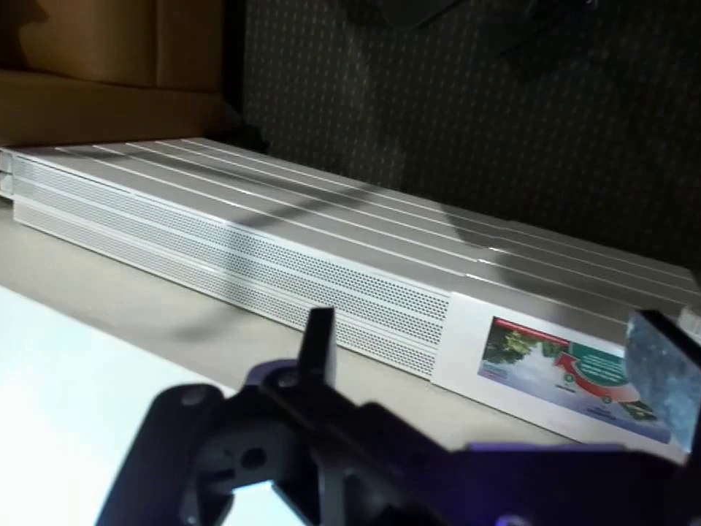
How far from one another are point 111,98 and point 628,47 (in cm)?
98.0

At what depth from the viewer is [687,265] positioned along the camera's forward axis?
3.341ft

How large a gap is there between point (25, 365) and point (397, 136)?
0.849m

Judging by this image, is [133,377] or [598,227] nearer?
[133,377]

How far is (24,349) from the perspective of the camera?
71.6cm

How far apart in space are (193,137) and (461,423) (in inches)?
37.44

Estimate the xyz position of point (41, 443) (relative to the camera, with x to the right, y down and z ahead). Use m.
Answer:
(-0.416, 0.245, 0.754)

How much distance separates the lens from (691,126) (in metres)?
0.962

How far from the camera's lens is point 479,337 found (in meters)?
0.623

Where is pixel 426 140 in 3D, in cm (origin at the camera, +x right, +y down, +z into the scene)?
(17.2, -27.7, 120.4)

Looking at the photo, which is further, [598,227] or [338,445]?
[598,227]

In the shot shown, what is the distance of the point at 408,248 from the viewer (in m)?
0.766

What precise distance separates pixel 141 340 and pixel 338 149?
0.793m

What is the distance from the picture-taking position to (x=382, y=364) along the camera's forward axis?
703mm

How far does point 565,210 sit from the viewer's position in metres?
1.101

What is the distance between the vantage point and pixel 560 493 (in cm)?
8.4

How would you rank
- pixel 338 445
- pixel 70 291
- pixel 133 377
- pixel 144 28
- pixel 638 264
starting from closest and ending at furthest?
pixel 338 445 < pixel 133 377 < pixel 70 291 < pixel 638 264 < pixel 144 28

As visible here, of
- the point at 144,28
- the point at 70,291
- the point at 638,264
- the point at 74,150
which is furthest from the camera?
the point at 144,28

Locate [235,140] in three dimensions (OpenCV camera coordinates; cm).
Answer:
(-30.0, -32.2, 143.4)

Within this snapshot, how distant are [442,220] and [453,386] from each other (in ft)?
1.129

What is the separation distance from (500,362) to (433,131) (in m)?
0.705

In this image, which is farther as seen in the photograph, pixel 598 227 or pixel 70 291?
pixel 598 227

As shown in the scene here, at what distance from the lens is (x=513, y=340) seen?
0.603m
